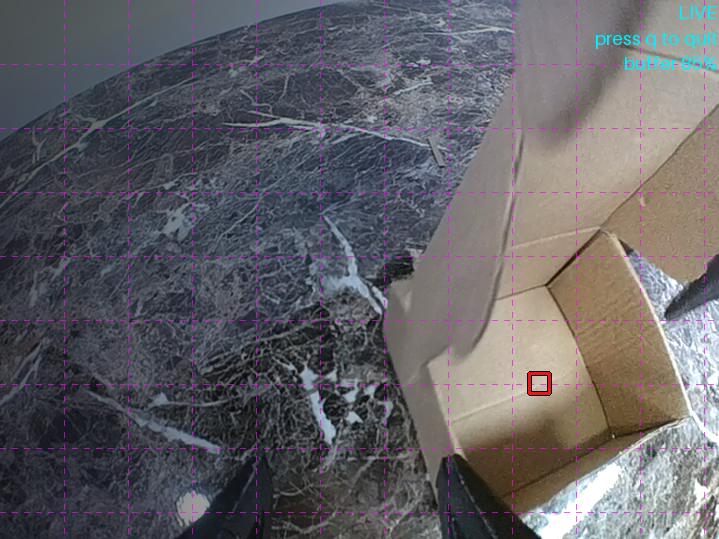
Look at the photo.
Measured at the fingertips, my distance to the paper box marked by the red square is 12.9 cm.
